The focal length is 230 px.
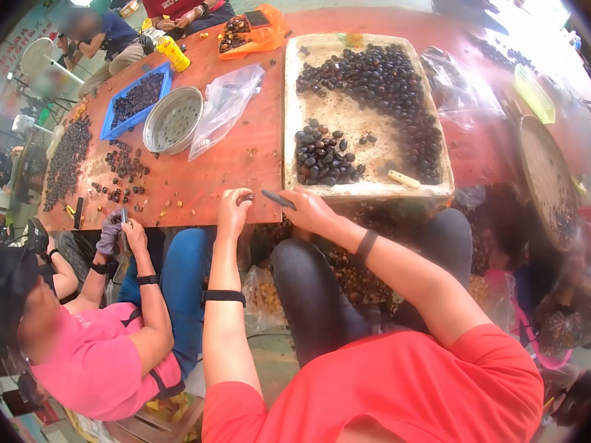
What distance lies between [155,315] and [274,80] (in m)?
0.752

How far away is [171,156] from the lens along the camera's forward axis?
621 mm

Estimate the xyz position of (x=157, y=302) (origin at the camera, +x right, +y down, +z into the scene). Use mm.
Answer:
(-353, 207, 474)

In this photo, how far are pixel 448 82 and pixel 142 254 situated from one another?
41.16 inches

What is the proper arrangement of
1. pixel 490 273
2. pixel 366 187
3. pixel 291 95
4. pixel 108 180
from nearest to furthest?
1. pixel 366 187
2. pixel 291 95
3. pixel 108 180
4. pixel 490 273

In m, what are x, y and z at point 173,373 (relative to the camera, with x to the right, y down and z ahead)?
(-0.361, 0.447, 0.487)

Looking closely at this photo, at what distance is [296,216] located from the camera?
445 mm

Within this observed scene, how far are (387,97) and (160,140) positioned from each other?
2.369 ft

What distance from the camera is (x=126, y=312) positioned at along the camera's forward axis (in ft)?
1.592

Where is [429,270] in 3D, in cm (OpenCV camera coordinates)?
(20.1, 7.3, 29.3)

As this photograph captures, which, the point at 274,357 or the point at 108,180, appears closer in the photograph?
the point at 108,180

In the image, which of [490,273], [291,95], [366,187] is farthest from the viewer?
[490,273]

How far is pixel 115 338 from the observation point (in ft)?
1.159

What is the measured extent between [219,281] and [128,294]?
0.732m

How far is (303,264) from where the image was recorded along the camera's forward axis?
0.418 metres

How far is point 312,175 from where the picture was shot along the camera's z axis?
525mm

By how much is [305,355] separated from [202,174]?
54.6cm

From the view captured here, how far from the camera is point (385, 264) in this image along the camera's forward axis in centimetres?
35.4

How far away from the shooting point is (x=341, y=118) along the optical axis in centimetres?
57.1

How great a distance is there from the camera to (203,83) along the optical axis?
67.7cm

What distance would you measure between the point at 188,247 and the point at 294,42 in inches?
28.90

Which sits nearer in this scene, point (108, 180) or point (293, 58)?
point (293, 58)

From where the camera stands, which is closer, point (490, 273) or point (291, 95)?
point (291, 95)
